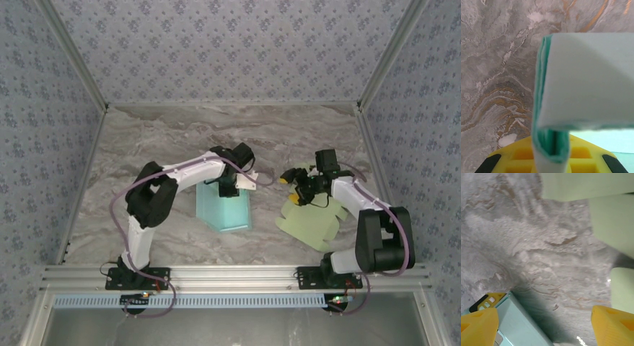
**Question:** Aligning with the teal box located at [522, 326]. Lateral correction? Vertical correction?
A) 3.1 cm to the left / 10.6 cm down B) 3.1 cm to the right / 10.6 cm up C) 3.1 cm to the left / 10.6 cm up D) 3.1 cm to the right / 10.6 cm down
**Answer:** A) 3.1 cm to the left / 10.6 cm down

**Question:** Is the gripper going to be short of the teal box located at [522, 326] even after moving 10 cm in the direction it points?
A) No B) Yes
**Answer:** A) No

